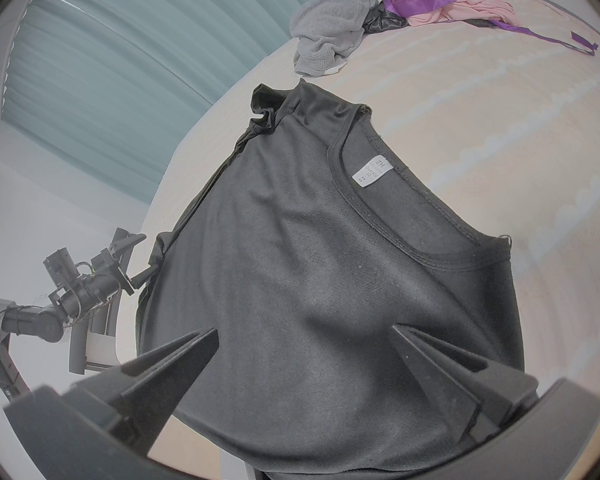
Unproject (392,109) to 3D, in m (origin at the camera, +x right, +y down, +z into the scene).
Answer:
(0.097, -0.136, 0.159)

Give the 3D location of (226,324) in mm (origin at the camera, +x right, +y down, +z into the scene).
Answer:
(-77, 88, 177)

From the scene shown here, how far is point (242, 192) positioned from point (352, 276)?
19.4cm

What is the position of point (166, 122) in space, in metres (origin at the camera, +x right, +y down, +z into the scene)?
(-1.191, -1.048, 1.274)

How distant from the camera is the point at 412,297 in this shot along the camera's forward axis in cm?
9.5

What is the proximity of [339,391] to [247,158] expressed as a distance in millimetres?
311

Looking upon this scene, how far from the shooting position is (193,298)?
9.19 inches

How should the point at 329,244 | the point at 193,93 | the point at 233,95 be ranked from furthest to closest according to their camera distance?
the point at 193,93 → the point at 233,95 → the point at 329,244

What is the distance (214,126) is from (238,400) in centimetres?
75.8

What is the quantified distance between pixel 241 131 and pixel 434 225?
16.41 inches

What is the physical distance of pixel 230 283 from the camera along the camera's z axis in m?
0.196

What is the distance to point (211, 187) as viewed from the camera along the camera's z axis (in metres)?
0.340

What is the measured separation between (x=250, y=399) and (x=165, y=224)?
20.63 inches

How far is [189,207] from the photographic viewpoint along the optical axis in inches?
14.33

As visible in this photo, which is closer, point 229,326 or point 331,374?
point 331,374

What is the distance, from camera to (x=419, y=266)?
0.329 ft

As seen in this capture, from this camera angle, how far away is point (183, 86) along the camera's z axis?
3.455ft

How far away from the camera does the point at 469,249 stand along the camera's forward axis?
0.088m

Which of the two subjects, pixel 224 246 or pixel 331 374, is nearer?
pixel 331 374

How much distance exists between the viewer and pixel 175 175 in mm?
679

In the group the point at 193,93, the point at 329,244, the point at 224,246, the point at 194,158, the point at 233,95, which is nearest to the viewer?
the point at 329,244

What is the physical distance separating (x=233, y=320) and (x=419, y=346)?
16.4 cm

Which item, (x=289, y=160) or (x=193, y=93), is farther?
(x=193, y=93)
